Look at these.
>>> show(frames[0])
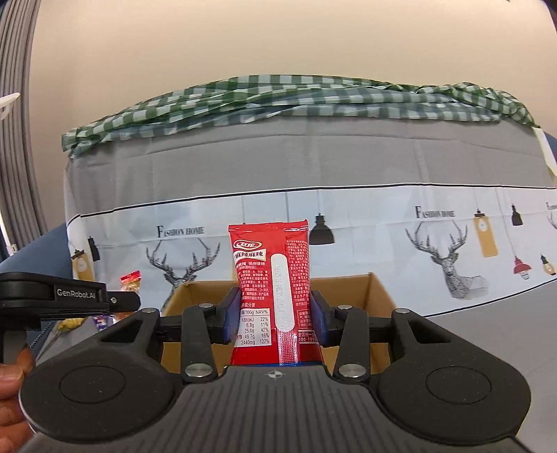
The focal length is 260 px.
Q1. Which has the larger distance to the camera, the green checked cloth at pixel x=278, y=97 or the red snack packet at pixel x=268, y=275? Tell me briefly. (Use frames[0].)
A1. the green checked cloth

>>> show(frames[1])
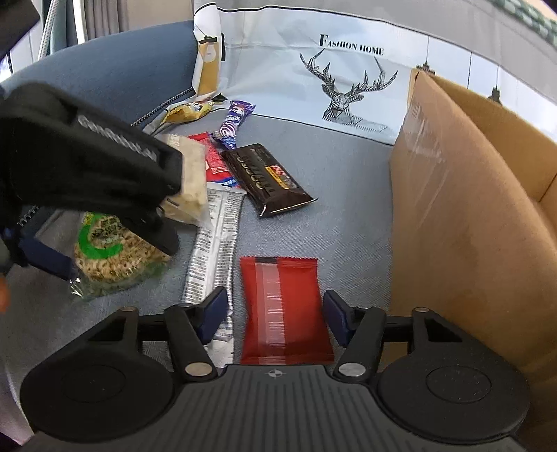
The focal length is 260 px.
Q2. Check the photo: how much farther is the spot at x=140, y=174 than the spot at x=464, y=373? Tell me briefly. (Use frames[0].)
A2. Approximately 52.6 centimeters.

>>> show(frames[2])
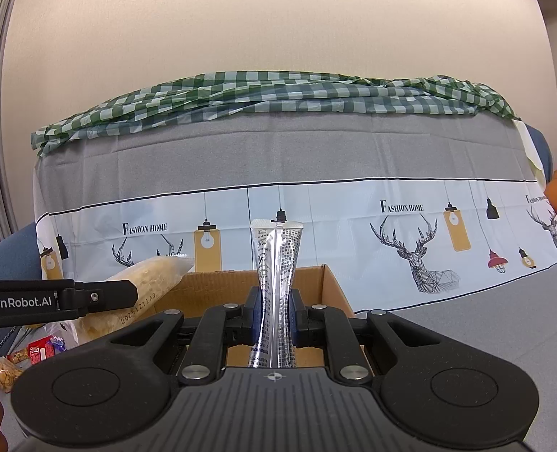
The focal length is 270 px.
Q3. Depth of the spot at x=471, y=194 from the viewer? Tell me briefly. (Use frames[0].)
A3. The spot at x=471, y=194 sits about 55.4 centimeters away.

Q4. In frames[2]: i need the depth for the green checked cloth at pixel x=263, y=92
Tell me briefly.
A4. Somewhere near 58.4 centimeters.

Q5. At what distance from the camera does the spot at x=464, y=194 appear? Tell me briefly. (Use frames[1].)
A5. That's 10.0 centimeters.

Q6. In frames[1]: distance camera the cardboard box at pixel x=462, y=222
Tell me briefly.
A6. It's 10.0 centimeters away.

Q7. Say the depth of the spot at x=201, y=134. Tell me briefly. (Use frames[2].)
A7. The depth is 58.2 centimeters.

